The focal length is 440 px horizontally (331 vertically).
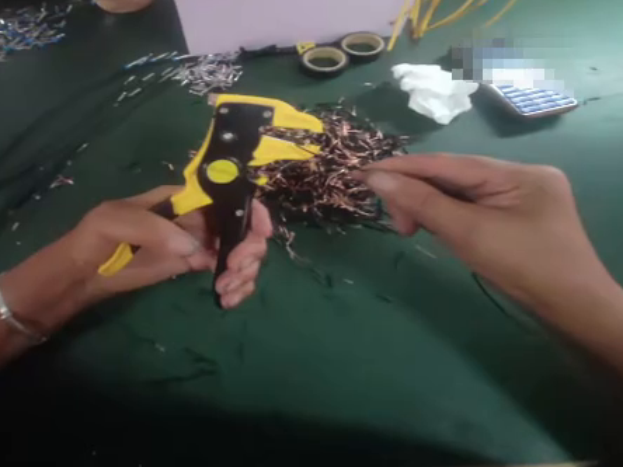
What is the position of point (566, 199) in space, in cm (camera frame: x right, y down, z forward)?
(11.2, -2.5, 23.6)

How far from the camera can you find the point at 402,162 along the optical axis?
0.249 meters

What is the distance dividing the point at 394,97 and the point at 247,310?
29.0cm

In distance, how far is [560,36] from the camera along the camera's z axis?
0.483m

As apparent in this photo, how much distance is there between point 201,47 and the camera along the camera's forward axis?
42.6 cm

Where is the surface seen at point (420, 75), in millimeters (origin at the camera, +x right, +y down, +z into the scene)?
(105, -198, 422)

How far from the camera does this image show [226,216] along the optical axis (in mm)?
271

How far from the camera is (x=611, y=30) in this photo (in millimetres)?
490

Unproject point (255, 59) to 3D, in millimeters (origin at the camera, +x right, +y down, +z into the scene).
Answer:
(-54, -241, 434)

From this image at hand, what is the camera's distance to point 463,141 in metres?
0.424

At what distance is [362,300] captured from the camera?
37.6 cm

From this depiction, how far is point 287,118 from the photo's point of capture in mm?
251

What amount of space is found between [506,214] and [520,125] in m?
0.257

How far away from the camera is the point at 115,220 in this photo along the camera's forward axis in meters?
0.245
